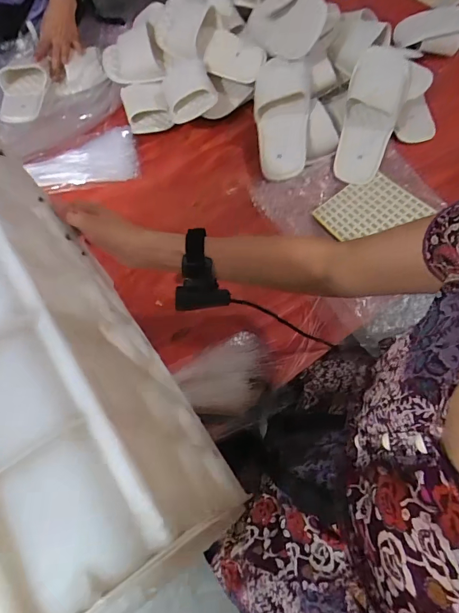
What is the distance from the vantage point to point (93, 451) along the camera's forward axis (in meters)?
0.168

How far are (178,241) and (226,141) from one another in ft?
1.419

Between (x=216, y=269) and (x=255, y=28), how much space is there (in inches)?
21.55

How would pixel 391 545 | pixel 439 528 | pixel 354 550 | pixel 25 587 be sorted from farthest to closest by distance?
1. pixel 354 550
2. pixel 391 545
3. pixel 439 528
4. pixel 25 587

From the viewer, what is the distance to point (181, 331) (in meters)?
0.678

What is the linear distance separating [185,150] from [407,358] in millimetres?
662

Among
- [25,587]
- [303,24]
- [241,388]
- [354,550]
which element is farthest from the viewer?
[303,24]

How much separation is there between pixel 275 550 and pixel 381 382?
0.289m

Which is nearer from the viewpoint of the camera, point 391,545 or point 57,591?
point 57,591

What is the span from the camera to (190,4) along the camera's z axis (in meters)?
0.821

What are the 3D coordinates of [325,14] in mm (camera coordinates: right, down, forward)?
(177, -540, 756)

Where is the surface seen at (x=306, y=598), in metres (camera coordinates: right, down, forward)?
(0.080, 0.303, 0.424)

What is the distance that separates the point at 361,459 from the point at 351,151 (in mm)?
583

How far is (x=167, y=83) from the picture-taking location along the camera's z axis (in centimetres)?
84.0

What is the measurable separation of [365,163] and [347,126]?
0.239 feet

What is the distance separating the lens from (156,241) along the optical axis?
0.477 m

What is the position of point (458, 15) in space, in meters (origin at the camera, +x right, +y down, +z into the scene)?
(0.467, -0.594, 0.835)

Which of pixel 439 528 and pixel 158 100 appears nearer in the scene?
pixel 439 528

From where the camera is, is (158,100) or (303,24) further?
(158,100)

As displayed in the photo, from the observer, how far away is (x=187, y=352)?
2.155 feet

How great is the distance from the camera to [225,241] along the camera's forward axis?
0.478 meters

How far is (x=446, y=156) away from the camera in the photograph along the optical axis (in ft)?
2.481

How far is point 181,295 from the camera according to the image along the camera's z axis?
517 mm
